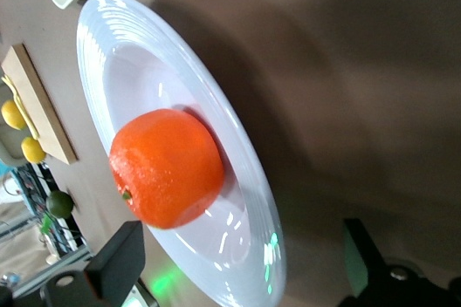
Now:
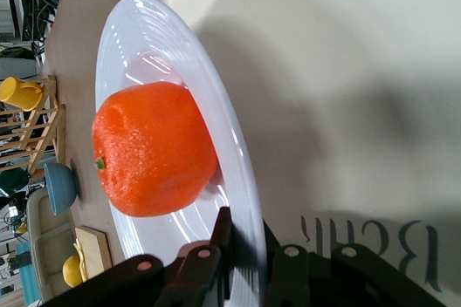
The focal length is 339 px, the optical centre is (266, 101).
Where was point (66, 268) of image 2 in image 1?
[6, 112]
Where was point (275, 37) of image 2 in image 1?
out of view
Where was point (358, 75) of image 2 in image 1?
out of view
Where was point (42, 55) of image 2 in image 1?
out of view
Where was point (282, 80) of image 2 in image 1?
out of view
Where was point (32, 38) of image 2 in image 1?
out of view
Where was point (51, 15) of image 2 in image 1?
out of view
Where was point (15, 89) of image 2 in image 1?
out of view
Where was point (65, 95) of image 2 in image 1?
out of view
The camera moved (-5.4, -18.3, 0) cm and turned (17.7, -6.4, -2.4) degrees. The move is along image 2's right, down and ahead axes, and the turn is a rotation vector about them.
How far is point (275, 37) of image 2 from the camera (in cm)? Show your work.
Same point in image 1: out of view, so can't triangulate
Estimated depth ≈ 18.2 cm
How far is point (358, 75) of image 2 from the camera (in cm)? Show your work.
Same point in image 1: out of view, so can't triangulate
Estimated depth ≈ 14.5 cm
